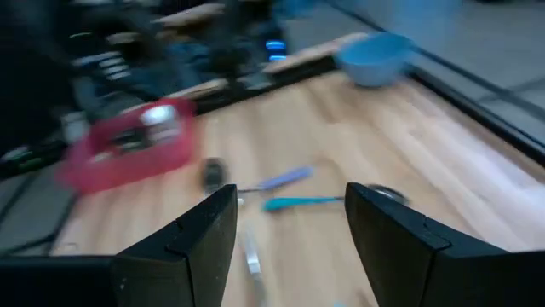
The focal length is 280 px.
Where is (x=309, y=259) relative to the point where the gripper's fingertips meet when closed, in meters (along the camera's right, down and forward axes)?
(0.036, 0.112, 0.227)

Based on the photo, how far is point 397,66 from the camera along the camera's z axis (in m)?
0.528

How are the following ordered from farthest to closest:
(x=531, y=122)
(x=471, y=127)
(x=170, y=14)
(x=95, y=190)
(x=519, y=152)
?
(x=531, y=122) > (x=95, y=190) > (x=471, y=127) > (x=519, y=152) > (x=170, y=14)

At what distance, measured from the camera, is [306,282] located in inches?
12.48

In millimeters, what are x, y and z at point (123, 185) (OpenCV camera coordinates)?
(-293, 67, 549)

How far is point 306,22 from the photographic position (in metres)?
3.610

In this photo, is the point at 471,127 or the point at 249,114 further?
the point at 249,114

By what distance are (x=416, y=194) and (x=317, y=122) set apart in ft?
0.775

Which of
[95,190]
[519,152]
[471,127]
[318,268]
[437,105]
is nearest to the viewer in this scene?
[318,268]

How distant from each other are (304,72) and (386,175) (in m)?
0.380

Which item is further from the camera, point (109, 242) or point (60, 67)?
point (60, 67)

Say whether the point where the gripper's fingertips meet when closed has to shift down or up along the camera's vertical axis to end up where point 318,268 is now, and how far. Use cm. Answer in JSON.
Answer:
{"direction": "down", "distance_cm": 11.8}

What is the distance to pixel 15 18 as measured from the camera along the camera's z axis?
520mm

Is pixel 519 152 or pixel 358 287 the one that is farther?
pixel 519 152

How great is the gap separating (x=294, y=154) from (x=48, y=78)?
543mm

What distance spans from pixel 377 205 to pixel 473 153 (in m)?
0.395

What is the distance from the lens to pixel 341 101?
0.579 metres

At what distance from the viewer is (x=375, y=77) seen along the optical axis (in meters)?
0.547

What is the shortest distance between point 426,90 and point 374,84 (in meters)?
0.097

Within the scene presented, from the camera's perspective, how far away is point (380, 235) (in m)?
0.087

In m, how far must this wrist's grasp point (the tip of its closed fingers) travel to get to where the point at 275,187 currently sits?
0.333

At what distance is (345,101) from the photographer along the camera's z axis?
0.577 metres

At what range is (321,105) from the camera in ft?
1.926

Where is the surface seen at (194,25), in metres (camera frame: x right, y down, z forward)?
(-0.083, -0.137, 0.300)

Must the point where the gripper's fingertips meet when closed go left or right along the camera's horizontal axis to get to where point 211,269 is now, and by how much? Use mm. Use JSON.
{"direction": "left", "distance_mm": 26}

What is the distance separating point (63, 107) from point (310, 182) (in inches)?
22.81

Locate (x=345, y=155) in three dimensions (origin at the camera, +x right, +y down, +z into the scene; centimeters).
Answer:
(12.2, 0.6, 45.6)
